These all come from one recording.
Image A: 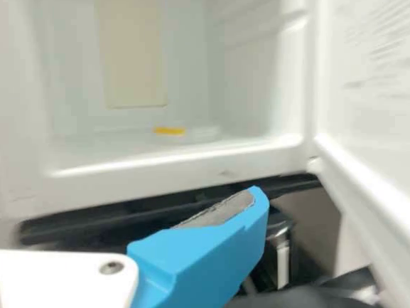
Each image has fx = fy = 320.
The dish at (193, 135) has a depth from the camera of 38.2cm.
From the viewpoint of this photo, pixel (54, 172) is 27.6cm away.
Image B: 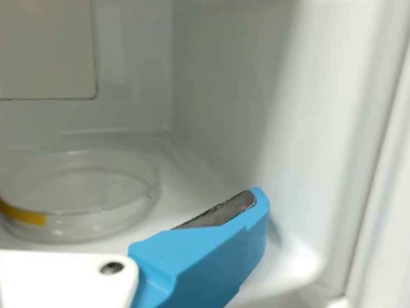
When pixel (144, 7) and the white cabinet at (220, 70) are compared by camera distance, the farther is pixel (144, 7).
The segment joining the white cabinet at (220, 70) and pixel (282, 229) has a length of 13.3cm.
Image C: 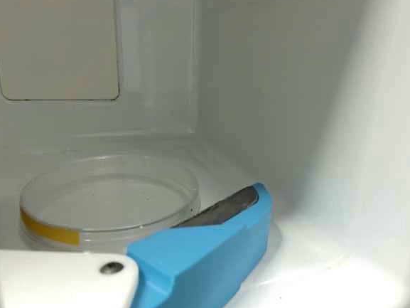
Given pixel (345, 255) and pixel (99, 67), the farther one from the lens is pixel (99, 67).
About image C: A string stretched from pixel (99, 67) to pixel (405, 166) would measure 27.2cm.
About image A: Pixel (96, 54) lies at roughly 52.3cm from the camera.
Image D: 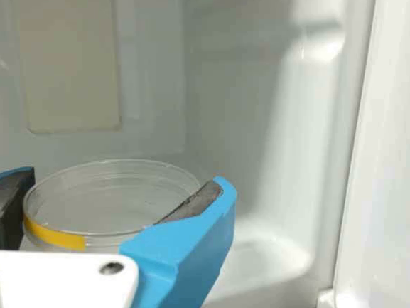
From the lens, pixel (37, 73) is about 35.9cm away.
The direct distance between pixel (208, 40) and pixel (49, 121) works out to 20.5cm.
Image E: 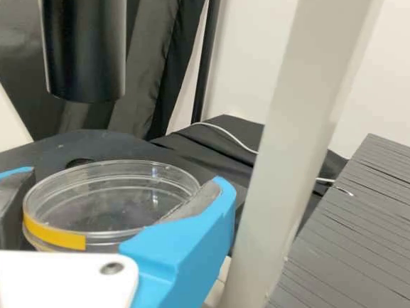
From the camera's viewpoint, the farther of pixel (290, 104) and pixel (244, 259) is pixel (244, 259).
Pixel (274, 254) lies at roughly 15.1cm from the camera.
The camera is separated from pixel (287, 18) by 96.6cm.
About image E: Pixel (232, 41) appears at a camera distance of 108.0cm.
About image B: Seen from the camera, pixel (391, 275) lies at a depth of 13.8cm.
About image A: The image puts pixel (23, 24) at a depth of 25.4cm.
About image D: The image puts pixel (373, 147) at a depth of 16.5cm.
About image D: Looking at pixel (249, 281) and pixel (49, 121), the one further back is pixel (49, 121).
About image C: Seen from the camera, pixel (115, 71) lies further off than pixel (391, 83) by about 18.3cm.
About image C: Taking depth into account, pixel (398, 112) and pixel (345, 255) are 7.5cm apart.
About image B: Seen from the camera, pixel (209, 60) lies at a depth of 27.2cm.
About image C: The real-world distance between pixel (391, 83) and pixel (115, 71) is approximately 25.1cm.
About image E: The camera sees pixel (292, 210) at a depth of 13.8cm.
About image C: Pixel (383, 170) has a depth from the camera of 13.8cm.
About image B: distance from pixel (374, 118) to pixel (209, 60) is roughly 16.7cm
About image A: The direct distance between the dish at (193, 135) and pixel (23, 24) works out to 19.7cm.
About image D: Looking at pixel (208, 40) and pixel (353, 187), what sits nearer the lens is pixel (353, 187).
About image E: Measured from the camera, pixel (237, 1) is 103.0cm away.
